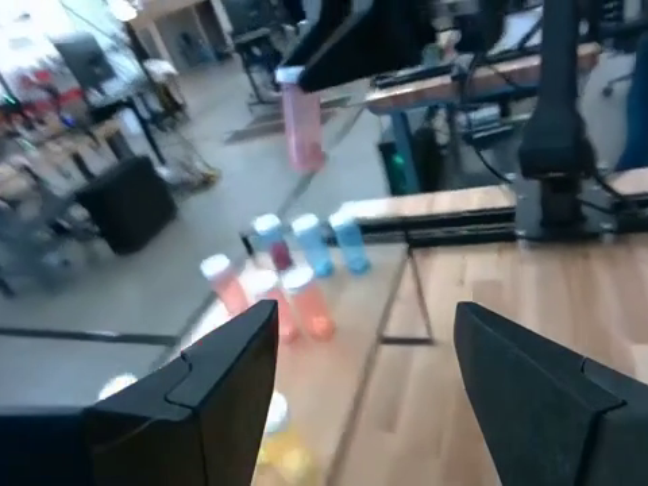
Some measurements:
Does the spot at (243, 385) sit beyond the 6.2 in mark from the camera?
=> no
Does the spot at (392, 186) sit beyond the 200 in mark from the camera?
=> no
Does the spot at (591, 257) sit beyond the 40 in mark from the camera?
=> no
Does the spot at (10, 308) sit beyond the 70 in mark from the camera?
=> yes
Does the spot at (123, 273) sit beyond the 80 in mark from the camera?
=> yes
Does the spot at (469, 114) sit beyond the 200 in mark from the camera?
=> no
